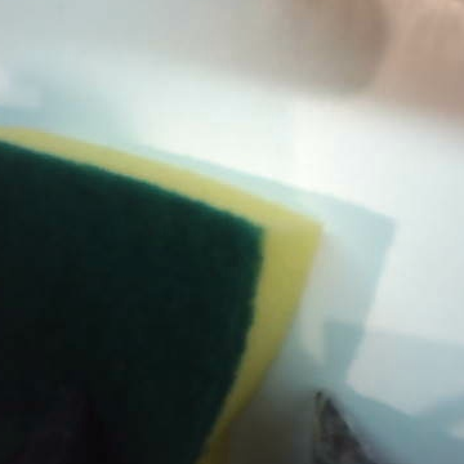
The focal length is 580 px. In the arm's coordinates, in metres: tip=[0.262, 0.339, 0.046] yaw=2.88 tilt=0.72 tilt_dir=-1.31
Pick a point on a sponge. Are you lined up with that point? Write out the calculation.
Sponge: pixel (126, 282)
Where the gripper would land, going straight down: (203, 400)
Gap right in the image ≈ -0.005 m
Gap up in the image ≈ 0.020 m
Image right, in the arm's axes = (cos(yaw), sin(yaw)) = (cos(2.88), sin(2.88)) = (-0.966, 0.259)
Image up, in the arm's axes = (-sin(yaw), cos(yaw)) = (-0.259, -0.966)
Move = gap right × image right + gap up × image up = -0.005 × (-0.966, 0.259) + 0.020 × (-0.259, -0.966) = (0.000, -0.021) m
Goal = tip + move = (0.262, 0.339) + (0.000, -0.021) = (0.262, 0.318) m
Distance to move = √(0.000² + (-0.021)²) = 0.021 m
Lined up (within 0.02 m)? 0.021 ≥ 0.02, so no
